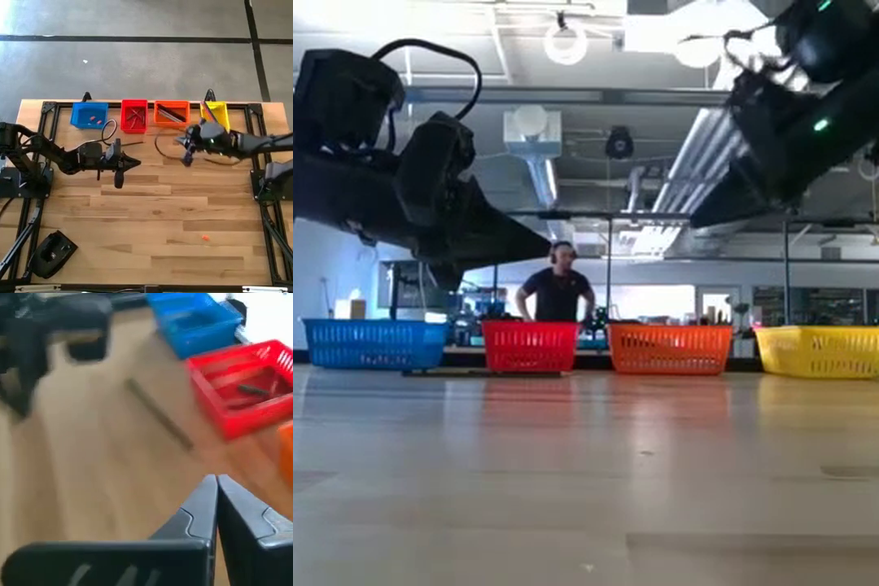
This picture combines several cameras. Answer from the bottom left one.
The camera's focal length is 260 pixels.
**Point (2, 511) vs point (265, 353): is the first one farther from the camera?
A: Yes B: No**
B

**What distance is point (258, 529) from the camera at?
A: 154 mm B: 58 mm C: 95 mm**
B

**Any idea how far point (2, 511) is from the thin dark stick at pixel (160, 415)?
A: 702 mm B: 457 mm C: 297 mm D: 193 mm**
D

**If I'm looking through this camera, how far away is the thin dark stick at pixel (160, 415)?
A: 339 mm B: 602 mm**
A

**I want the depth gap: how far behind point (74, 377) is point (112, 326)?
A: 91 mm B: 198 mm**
A

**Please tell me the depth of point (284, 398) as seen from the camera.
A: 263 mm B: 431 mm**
A

